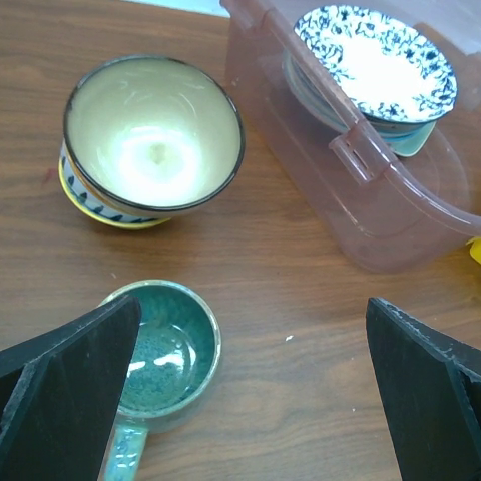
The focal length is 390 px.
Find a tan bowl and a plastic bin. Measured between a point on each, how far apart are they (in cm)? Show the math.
Tan bowl: at (153, 145), depth ≈ 33.7 cm
Plastic bin: at (397, 212), depth ≈ 32.1 cm
Difference in the image plane ≈ 21.4 cm
Depth difference = 33.7 - 32.1 = 1.6 cm
Total distance = √(difference in the image plane² + depth difference²) = √(21.4² + 1.6²) = 21.5 cm
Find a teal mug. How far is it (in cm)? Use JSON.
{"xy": [173, 365], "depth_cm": 32.6}
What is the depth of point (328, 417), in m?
0.35
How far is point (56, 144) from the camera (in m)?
0.40
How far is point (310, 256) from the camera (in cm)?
42.5
